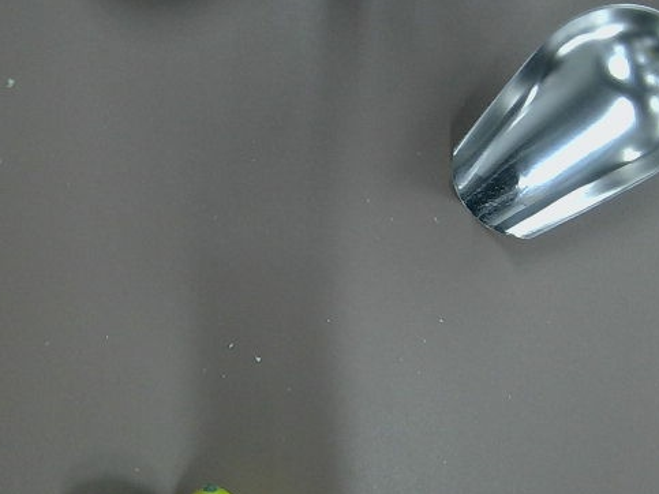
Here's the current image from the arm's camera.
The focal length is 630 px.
> How far does point (142, 314) lie from the point of view of this shot?
~41.0 cm
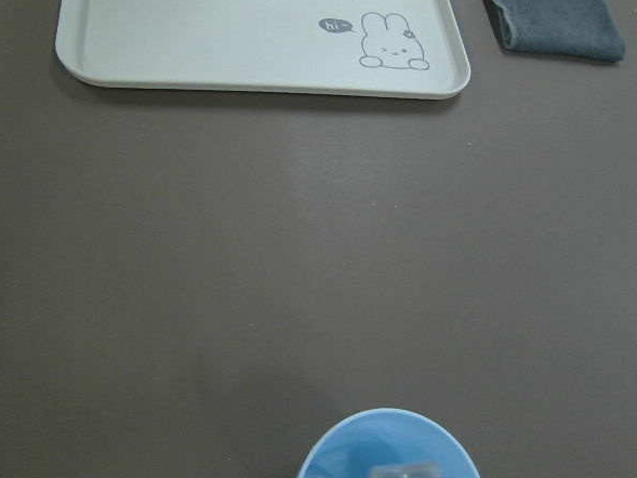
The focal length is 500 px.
> How far does point (592, 39) lie from the point of view of this shot?
~45.1 cm
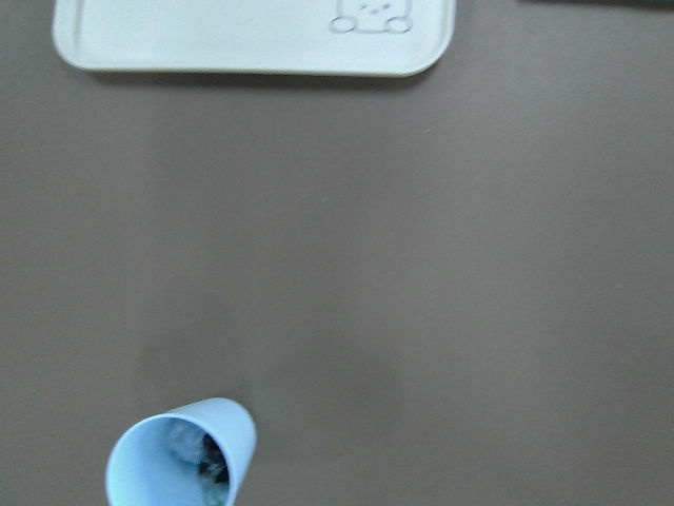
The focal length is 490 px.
> How far does point (48, 166) lie from the point of view of this shot?
~38.5 cm
